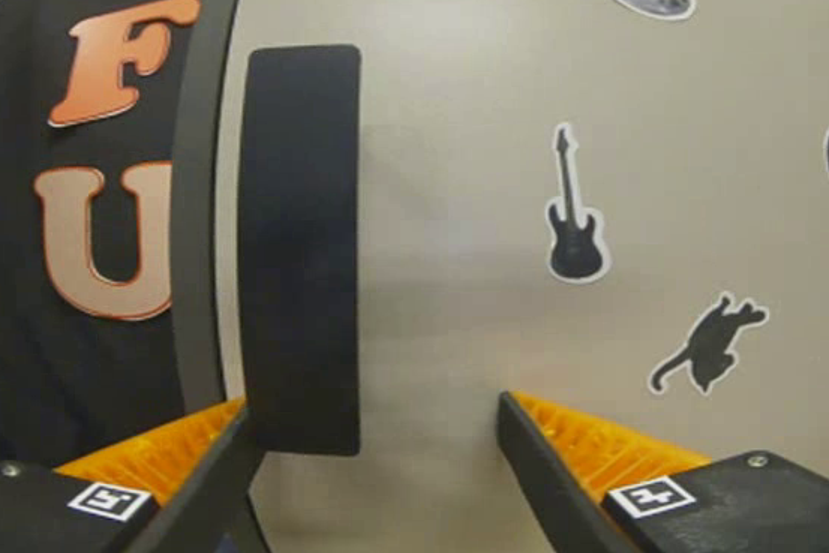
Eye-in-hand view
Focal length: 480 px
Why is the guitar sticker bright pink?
The guitar sticker isn't pink; it's a black guitar with a white border.
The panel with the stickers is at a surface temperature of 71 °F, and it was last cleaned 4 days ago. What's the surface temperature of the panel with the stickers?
The panel's surface temperature is 71 °F.
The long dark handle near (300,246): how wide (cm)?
3.1 cm
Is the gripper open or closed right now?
It's open.
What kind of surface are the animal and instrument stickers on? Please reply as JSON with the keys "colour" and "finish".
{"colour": "beige-grey", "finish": "smooth"}
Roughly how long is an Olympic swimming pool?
An Olympic swimming pool is 50 metres long.
